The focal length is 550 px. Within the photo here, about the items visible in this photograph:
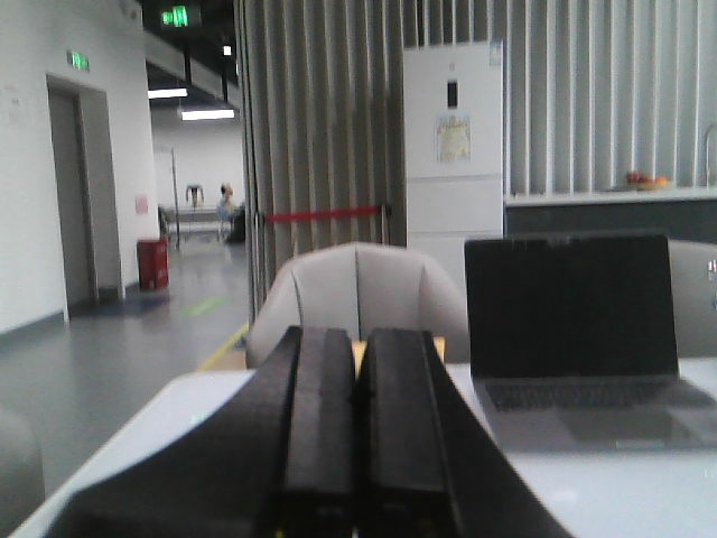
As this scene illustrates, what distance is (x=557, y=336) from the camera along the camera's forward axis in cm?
81.8

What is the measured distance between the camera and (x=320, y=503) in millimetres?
72

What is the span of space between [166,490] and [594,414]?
0.709 metres

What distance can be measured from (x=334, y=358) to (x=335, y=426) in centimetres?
2.1

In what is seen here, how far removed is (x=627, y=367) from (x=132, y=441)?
0.686 meters

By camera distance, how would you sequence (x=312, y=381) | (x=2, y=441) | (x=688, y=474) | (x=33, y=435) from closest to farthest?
1. (x=312, y=381)
2. (x=688, y=474)
3. (x=2, y=441)
4. (x=33, y=435)

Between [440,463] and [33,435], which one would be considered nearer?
[440,463]

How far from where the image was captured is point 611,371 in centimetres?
81.0

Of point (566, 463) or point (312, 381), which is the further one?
point (566, 463)

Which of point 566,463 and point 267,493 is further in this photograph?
point 566,463

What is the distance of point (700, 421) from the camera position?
25.31 inches

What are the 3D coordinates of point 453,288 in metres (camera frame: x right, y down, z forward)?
(0.200, 0.095, 1.169)

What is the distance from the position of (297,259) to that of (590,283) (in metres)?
0.634

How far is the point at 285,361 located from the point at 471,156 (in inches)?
128.81

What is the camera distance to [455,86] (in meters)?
3.214

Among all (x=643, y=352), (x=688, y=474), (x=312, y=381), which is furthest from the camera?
(x=643, y=352)

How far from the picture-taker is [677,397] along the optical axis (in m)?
0.720

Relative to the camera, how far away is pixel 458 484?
72 mm

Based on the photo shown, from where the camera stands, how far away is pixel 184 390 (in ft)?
2.780

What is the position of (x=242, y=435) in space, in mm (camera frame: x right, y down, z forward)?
(-17, 27, 79)

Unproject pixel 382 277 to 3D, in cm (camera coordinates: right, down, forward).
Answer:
(5.1, 7.3, 120.2)

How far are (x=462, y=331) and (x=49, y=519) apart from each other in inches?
30.56

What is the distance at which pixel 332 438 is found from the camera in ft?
0.272
